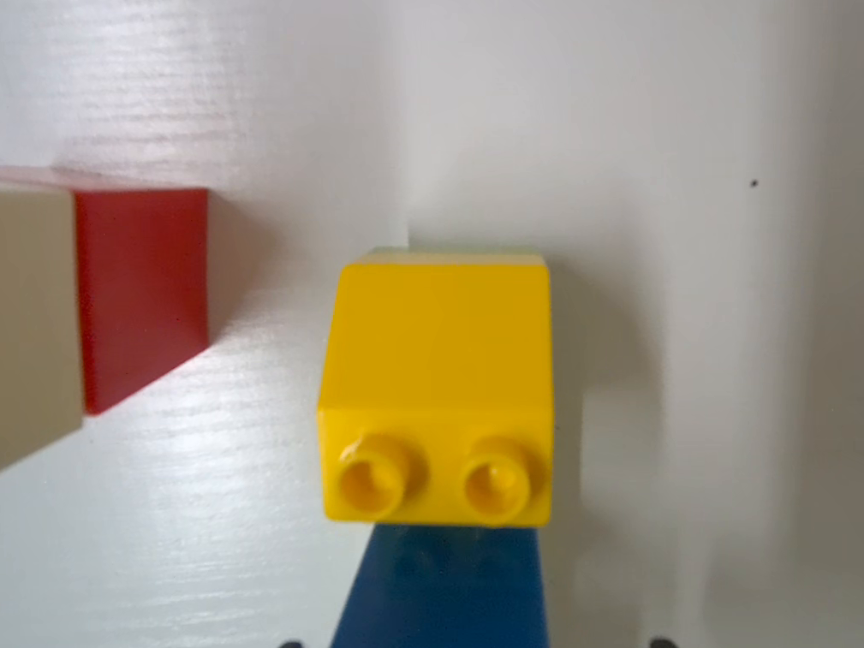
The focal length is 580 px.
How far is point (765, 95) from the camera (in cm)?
11.0
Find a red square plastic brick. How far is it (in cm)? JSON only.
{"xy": [141, 232], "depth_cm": 9.2}
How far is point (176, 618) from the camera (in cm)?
13.8
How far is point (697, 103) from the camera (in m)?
0.11
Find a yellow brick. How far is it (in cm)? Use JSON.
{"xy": [437, 389], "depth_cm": 7.9}
